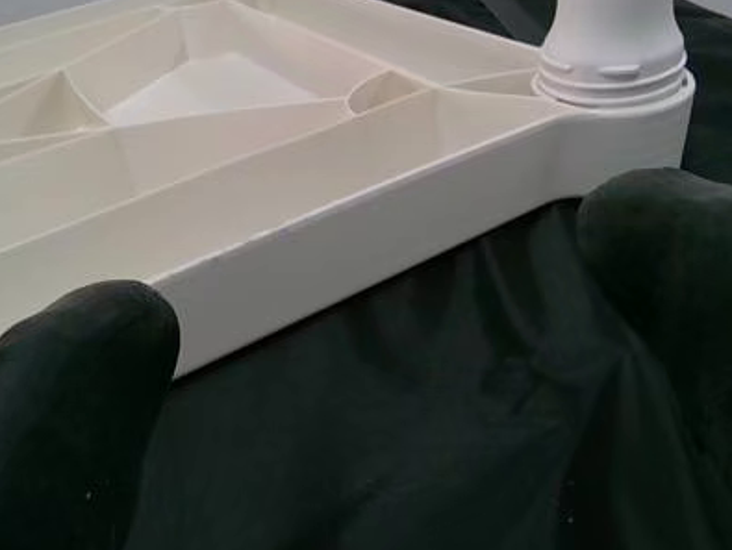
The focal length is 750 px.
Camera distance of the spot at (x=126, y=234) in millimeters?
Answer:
The spot at (x=126, y=234) sits about 212 millimeters away.
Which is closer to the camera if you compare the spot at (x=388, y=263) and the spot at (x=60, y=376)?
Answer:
The spot at (x=60, y=376) is closer to the camera.
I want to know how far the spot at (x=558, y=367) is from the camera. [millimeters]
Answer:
Depth: 200 millimeters.
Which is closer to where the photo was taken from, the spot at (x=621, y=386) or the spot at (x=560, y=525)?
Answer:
The spot at (x=560, y=525), I think.
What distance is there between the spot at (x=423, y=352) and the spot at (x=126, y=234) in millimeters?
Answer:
Best guess: 91 millimeters.
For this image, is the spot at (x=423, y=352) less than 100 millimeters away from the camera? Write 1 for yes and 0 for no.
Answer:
0
